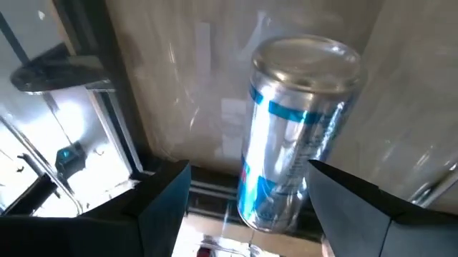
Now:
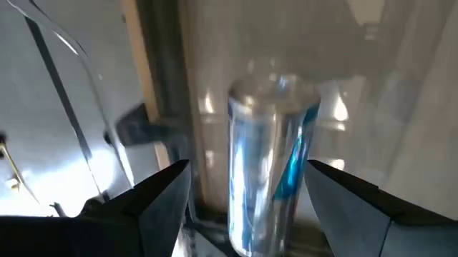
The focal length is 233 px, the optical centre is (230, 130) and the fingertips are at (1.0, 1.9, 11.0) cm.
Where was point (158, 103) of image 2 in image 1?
[72, 39]
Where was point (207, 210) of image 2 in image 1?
[152, 158]
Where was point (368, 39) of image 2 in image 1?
out of view
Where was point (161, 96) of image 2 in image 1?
[72, 29]
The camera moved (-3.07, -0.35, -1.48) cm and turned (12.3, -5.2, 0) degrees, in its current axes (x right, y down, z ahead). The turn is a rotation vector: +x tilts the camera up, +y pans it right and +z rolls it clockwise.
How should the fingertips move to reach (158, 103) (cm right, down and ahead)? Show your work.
In image 1: (72, 39)
Lens distortion: small
With the camera's turn undone = (72, 39) rotated by (-12.3, 5.2, 0) degrees = (109, 96)
Disparity in x = 109 - 158 = -49 px
Pixels from centre = 109 - 230 = -121 px
Depth = (focal length * move right - pixels from centre * move ahead) / disparity = (233 * (-3.07) - (-121) * (-1.48)) / (-49) = (-715.31 - 179.08) / (-49) = -894.39 / (-49) = 18.3 cm
Right of the camera = (x - centre x) * depth / focal length = (158 - 230) * 18.3 / 233 = -5.7 cm
Down from the camera = (y - centre y) * depth / focal length = (103 - 130) * 18.3 / 233 = -2.1 cm
Offset = (right, down, depth) - fingertips = (-5.7, -2.1, 18.3) - (1.0, 1.9, 11.0) = (-6.7, -4.0, 7.3) cm
Between the fingers? no
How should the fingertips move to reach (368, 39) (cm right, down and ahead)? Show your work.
In image 1: out of view, so can't triangulate
Depth by eye ~ 13.2 cm
Right of the camera ~ 7.9 cm
Down from the camera ~ -5.3 cm
Offset = (right, down, depth) - fingertips = (7.9, -5.3, 13.2) - (1.0, 1.9, 11.0) = (6.9, -7.2, 2.2) cm
Between the fingers? no
